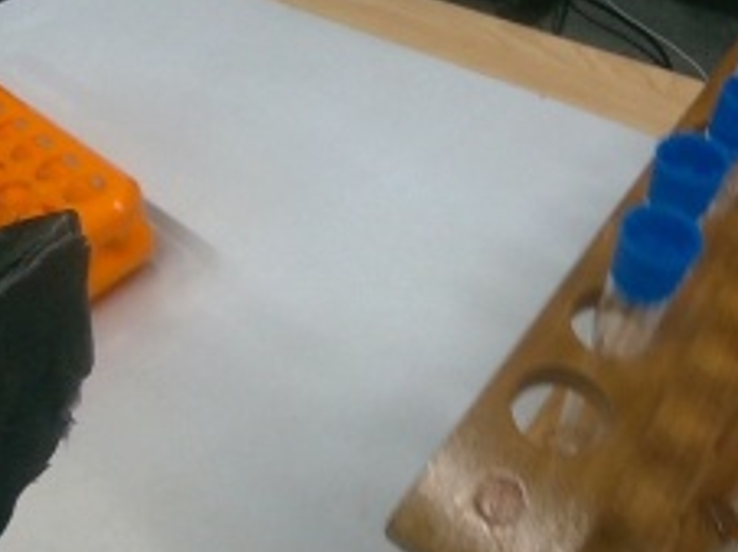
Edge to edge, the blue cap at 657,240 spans 1.4cm.
